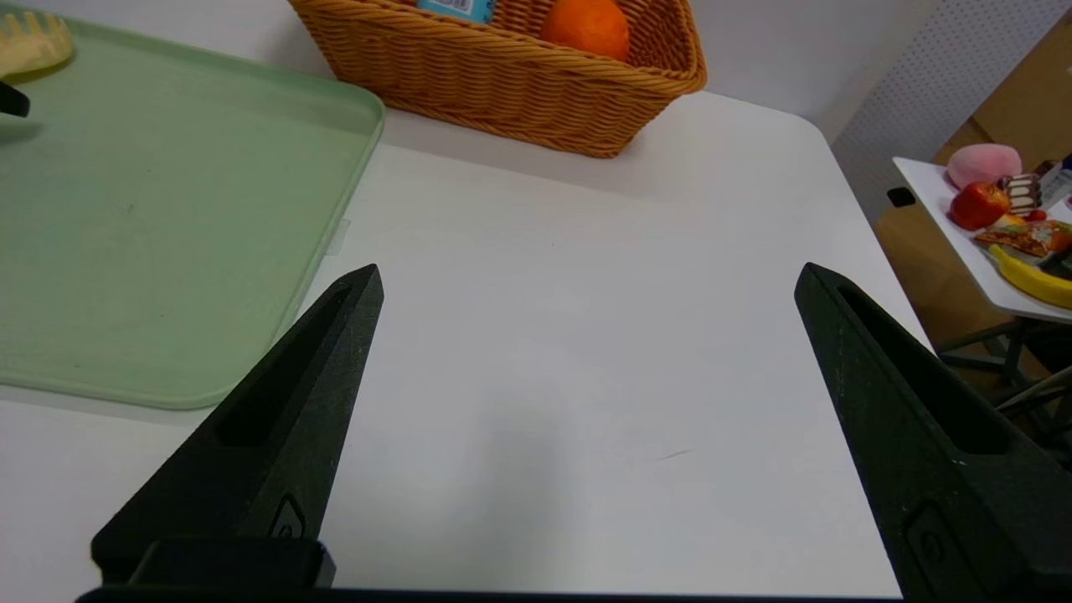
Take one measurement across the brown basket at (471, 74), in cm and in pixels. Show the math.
True size ≈ 26.2 cm
Opposite edges: (339, 78), (705, 78)
Apparent size = 705 − 339 = 366 px
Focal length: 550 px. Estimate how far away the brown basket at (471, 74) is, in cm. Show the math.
Distance = focal length × true size / apparent size = 550 × 26.2 / 366 = 39.4 cm
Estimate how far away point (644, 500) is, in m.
0.26
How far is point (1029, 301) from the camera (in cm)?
87.8
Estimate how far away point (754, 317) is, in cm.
35.8
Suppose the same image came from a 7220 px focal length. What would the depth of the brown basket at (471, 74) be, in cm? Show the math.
Distance = focal length × true size / apparent size = 7220 × 26.2 / 366 = 516.8 cm
